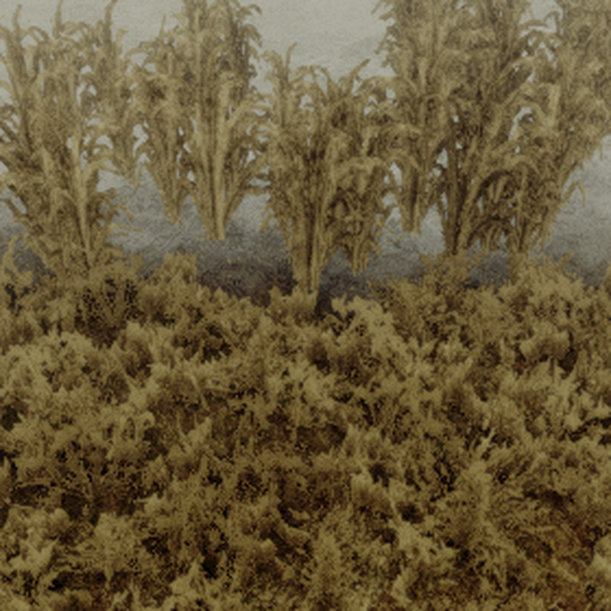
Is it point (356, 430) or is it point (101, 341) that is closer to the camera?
point (356, 430)

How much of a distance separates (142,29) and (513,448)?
391 inches

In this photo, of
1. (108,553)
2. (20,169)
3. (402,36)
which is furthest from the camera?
(402,36)

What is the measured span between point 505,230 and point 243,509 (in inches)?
146

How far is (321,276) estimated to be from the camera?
6683 mm

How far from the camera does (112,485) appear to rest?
16.3 feet

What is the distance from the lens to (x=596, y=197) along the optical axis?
25.4ft

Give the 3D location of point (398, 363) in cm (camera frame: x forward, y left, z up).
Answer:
(523, -67, -40)

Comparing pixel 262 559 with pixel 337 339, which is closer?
pixel 262 559

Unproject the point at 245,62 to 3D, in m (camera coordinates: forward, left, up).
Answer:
(8.30, 0.75, 3.01)

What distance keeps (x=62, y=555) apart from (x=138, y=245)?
10.9 ft

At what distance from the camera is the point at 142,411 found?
4876mm

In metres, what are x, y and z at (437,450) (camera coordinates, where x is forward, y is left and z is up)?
(5.21, -0.94, -1.02)

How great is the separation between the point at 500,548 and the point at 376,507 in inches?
30.8

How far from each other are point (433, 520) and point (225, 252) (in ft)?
11.5

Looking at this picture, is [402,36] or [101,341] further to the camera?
[402,36]

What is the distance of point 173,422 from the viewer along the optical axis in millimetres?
5362

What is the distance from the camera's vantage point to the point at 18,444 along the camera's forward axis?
489cm

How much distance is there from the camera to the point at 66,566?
4300mm

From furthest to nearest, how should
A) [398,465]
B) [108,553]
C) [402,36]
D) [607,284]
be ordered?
1. [402,36]
2. [607,284]
3. [398,465]
4. [108,553]

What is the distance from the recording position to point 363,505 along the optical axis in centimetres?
487

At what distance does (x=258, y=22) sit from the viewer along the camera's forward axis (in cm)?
1191

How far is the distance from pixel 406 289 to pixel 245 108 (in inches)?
86.7
